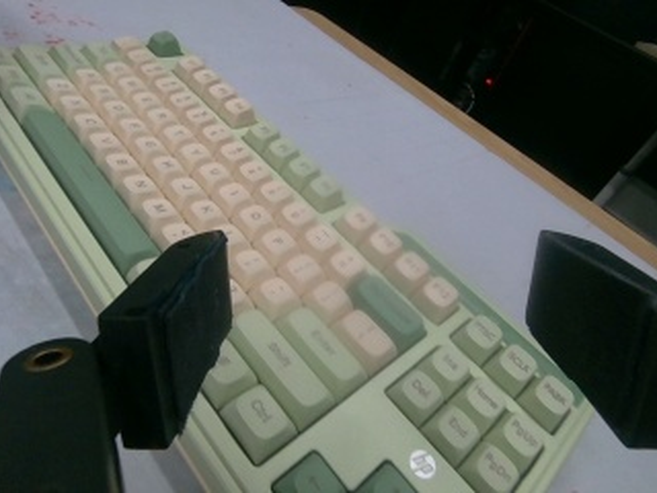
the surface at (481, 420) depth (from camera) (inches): 6.8
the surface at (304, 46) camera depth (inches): 19.8
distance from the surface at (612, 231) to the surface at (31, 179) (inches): 18.2
